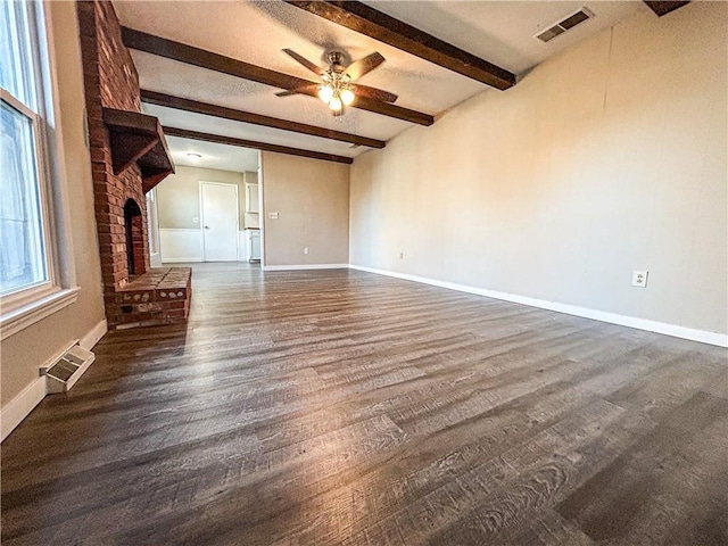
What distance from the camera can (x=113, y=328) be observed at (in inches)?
92.0

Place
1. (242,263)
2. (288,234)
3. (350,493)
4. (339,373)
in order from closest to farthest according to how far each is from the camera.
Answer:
(350,493)
(339,373)
(288,234)
(242,263)

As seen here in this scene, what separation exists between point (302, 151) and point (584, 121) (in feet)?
17.0

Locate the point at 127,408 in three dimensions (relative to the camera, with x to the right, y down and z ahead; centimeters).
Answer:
(-101, 58, 131)

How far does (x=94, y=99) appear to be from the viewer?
210 cm

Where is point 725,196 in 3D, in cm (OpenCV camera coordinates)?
(258, -55, 219)

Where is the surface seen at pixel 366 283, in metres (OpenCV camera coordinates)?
(0.05, 0.18, 5.07)

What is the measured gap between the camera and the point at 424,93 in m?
4.05

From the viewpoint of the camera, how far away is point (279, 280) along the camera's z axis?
17.3 ft

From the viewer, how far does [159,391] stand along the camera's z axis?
4.80ft

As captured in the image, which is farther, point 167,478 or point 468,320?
point 468,320

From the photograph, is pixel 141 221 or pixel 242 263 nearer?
pixel 141 221

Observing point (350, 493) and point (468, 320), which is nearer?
point (350, 493)

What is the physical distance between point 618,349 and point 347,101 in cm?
349

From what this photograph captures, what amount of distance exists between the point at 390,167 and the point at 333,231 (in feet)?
7.09

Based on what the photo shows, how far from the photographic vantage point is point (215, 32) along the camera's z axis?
2846mm

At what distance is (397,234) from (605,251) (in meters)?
3.45

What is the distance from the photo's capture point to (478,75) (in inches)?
131

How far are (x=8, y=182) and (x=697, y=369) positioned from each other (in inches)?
146

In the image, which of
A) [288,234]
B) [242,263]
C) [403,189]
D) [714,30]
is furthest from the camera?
[242,263]

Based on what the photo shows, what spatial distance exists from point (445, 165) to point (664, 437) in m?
4.17

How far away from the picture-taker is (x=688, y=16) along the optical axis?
231 cm

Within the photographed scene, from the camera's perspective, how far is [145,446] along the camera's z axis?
107cm
